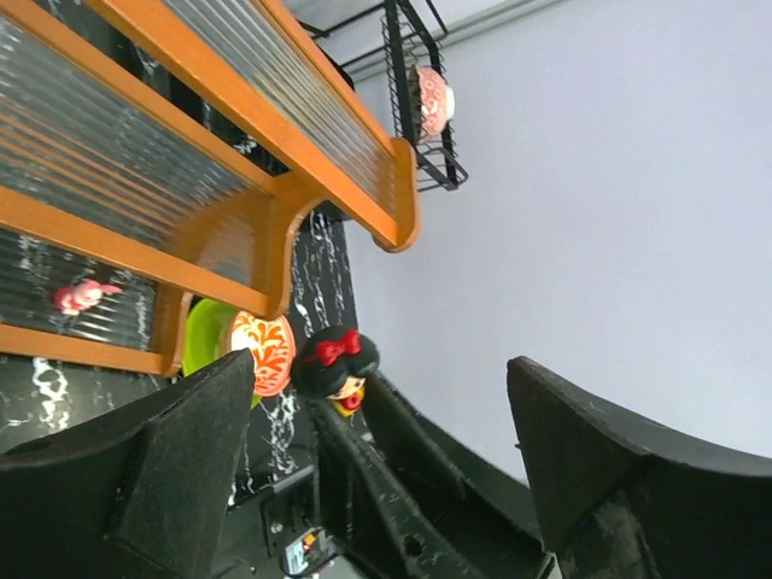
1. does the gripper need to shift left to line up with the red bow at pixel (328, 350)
yes
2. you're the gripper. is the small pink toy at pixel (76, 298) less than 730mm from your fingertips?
yes
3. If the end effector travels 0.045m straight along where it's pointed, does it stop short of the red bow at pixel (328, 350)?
no
